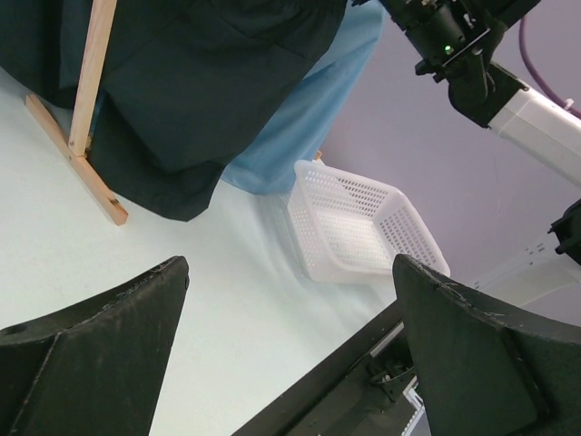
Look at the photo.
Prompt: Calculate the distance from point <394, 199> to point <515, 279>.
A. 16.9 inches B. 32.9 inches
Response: A.

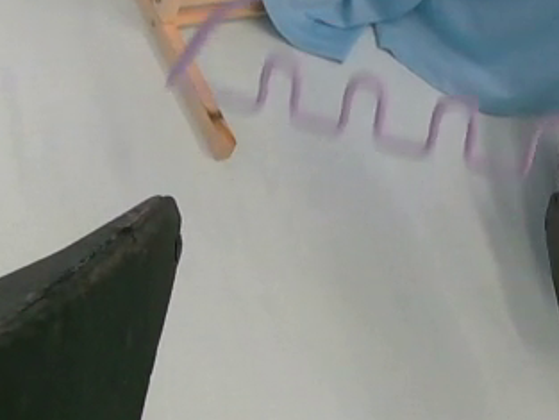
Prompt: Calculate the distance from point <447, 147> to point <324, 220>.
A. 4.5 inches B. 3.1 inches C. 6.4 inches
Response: C.

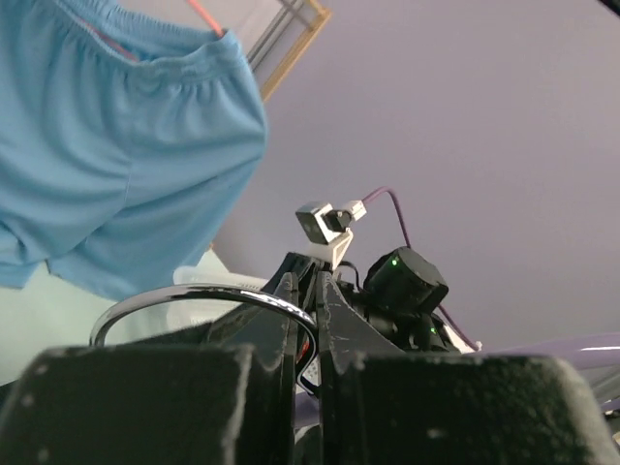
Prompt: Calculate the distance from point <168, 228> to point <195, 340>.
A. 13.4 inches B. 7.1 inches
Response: A.

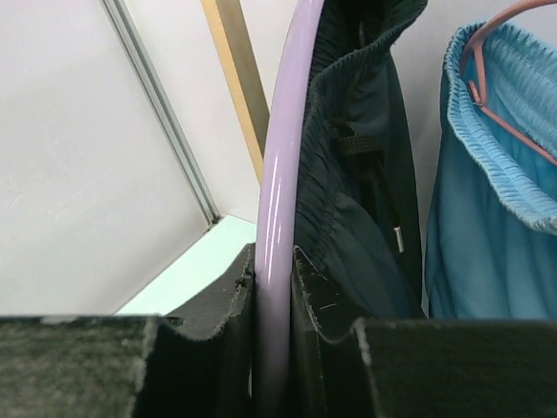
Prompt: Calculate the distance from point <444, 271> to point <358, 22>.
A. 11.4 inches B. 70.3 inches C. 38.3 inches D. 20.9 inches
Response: A.

